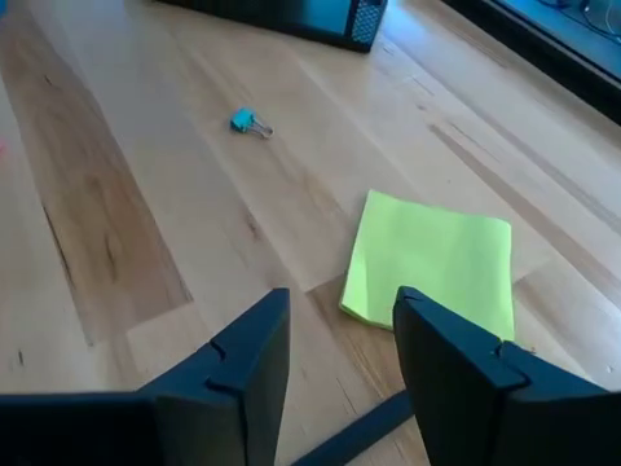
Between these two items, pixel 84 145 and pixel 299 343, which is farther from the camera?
pixel 84 145

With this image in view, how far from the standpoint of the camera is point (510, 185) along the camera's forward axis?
0.822 feet

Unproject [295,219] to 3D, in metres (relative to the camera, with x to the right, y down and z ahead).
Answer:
(-0.007, -0.007, 0.214)

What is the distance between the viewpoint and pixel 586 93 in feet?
1.04

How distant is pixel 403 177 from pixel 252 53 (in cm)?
14.7

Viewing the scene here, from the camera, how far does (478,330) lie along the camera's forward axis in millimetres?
81

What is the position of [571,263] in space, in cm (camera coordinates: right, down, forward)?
(13.6, 1.6, 22.0)

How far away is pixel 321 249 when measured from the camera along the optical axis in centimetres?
20.5

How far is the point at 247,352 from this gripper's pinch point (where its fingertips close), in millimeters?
44

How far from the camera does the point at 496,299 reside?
192 millimetres

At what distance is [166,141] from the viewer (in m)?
0.24

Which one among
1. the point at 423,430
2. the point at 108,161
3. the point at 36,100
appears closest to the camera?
the point at 423,430

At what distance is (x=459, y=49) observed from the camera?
13.49 inches

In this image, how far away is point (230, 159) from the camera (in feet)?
0.77

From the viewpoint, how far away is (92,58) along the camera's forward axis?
0.27 metres

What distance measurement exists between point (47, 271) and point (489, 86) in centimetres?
30.7

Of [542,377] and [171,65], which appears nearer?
[542,377]

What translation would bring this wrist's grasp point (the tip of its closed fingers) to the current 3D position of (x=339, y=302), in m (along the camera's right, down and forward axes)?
(0.002, 0.011, 0.075)

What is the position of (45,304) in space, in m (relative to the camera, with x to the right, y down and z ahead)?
(-0.108, 0.029, 0.171)

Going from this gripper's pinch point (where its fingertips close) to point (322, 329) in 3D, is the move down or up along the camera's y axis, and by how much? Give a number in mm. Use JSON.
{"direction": "down", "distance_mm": 22}

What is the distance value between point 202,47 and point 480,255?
0.23 meters

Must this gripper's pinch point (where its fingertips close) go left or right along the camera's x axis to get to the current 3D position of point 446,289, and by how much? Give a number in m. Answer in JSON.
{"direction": "right", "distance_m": 0.053}

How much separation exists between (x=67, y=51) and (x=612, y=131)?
1.240ft

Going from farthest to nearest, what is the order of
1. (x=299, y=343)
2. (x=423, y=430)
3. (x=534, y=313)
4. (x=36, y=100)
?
(x=36, y=100), (x=534, y=313), (x=299, y=343), (x=423, y=430)

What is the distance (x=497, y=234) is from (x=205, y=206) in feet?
0.49

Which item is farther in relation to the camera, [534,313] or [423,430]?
[534,313]

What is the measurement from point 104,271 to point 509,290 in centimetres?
18.3
